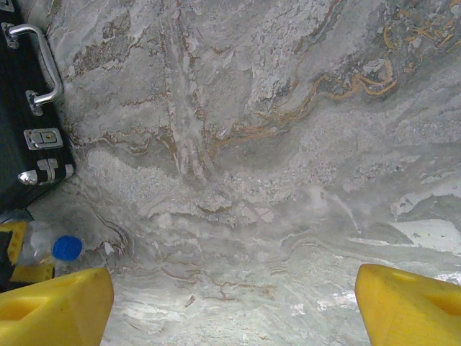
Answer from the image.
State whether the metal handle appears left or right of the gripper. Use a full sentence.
To reach the metal handle, the hand has to go left.
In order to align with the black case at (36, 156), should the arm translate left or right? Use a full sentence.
With the gripper as reference, the black case sits to the left.
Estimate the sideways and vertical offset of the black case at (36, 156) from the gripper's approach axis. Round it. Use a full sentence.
It's 24 centimeters to the left and 6 centimeters down in the gripper's frame.
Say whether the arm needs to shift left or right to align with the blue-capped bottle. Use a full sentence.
Relative to the gripper, the blue-capped bottle is on the left.
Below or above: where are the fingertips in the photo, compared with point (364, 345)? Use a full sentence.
The fingertips appear above point (364, 345) in the photo.
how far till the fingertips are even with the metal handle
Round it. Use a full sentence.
The remaining forward travel before the fingers are even with the metal handle is 34 centimeters.
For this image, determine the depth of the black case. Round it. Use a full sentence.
The distance between the lens and the black case is 34 centimeters.
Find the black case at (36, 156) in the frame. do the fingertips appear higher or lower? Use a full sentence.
In the frame, the fingertips appear lower than the black case at (36, 156).
